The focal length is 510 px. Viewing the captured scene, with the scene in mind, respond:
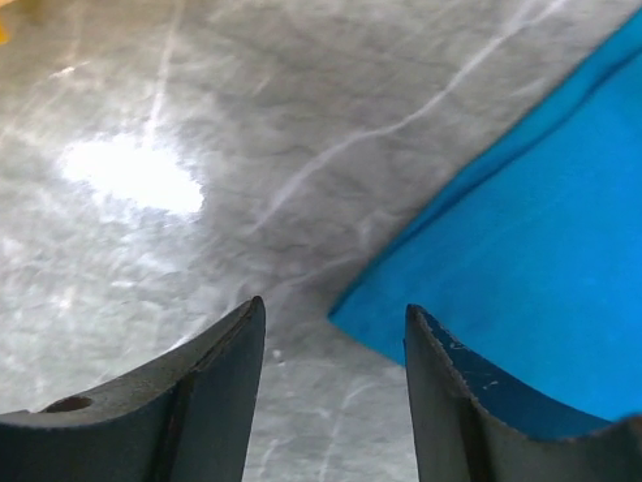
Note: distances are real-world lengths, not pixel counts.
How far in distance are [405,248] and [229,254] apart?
5.5 centimetres

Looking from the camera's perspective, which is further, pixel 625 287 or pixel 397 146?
pixel 625 287

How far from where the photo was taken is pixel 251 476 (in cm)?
19.2

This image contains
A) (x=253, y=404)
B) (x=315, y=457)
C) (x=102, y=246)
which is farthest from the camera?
(x=315, y=457)

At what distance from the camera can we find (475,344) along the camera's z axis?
0.17 metres

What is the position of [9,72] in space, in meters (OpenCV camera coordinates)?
(-0.081, -0.044, 0.137)

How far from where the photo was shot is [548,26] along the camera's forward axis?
139mm

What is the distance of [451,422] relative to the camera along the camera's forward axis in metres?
0.08

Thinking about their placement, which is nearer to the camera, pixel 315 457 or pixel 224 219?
pixel 224 219

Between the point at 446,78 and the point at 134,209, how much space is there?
0.10 metres

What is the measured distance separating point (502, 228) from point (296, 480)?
0.401 ft

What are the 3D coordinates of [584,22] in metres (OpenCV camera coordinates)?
(0.074, -0.061, 0.139)

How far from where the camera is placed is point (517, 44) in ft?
0.46

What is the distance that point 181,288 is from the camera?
162 millimetres

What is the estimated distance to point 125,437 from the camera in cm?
6.3

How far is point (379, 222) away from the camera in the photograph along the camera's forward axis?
0.16 meters

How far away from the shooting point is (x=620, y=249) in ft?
0.54

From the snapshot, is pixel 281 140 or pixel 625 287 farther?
pixel 625 287

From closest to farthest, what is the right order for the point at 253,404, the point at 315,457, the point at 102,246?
the point at 253,404
the point at 102,246
the point at 315,457

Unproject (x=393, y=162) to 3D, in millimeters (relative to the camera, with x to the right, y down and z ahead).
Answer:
(22, -23, 151)

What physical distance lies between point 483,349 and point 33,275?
0.15 metres

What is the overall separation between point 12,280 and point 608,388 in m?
0.21

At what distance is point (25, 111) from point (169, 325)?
2.89 inches
